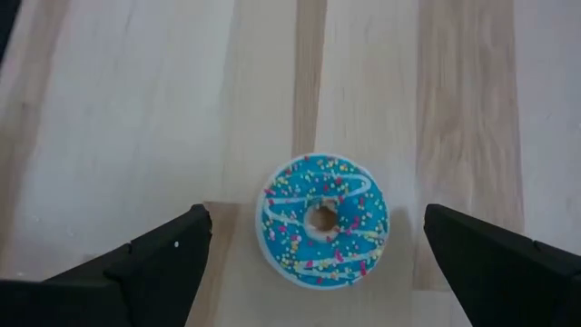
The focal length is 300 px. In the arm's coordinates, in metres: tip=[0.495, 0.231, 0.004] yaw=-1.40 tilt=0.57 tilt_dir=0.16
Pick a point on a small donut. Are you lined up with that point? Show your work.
Small donut: at (321, 208)
Going straight down, the gripper lands at: (320, 215)
Error right in the image ≈ 0.000 m
Error up in the image ≈ 0.002 m
Image right, in the arm's axes = (cos(yaw), sin(yaw)) = (cos(-1.40), sin(-1.40)) = (0.170, -0.985)
Image up, in the arm's axes = (-sin(yaw), cos(yaw)) = (0.985, 0.170)
Move = error right * image right + error up * image up = 0.000 * (0.170, -0.985) + 0.002 * (0.985, 0.170) = (0.002, 0.000) m
Goal = tip + move = (0.495, 0.231) + (0.002, 0.000) = (0.497, 0.231) m
Distance to move = sqrt(0.002^2 + 0.000^2) = 0.002 m
Lined up (within 0.02 m)? 0.002 < 0.02, so yes
